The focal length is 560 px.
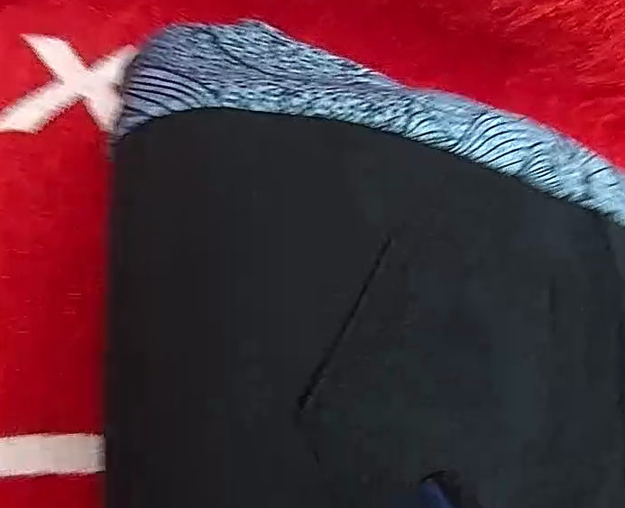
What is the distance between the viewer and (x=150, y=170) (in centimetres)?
13.5

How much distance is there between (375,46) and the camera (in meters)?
0.26

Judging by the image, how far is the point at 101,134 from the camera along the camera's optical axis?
0.19m

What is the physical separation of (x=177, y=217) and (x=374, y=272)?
2.01 inches

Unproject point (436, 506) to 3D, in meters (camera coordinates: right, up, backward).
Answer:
(0.026, -0.047, -0.098)

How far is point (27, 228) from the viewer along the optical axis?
6.83 inches

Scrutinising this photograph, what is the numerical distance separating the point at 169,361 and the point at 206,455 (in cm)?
2.3

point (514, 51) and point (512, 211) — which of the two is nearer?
point (512, 211)

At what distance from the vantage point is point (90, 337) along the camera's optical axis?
0.538 feet

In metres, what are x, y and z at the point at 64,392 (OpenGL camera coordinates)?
(-0.075, -0.042, -0.155)

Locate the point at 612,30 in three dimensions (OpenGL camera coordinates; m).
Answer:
(0.160, 0.116, -0.243)

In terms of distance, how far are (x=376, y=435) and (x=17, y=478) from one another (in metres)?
0.11

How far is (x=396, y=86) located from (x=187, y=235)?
8.4 centimetres

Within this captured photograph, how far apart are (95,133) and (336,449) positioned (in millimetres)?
142

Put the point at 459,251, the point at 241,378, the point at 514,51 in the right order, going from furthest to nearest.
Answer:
the point at 514,51, the point at 459,251, the point at 241,378

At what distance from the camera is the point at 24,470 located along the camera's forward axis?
0.14 m

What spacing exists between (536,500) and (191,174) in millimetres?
138

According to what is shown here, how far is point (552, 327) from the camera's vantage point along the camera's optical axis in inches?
6.91

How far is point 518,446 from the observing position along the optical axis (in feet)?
0.51

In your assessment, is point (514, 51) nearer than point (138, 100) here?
No

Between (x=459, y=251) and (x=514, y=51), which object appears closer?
(x=459, y=251)

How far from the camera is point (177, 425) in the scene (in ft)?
0.37

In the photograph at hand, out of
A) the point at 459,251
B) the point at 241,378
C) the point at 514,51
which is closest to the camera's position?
the point at 241,378
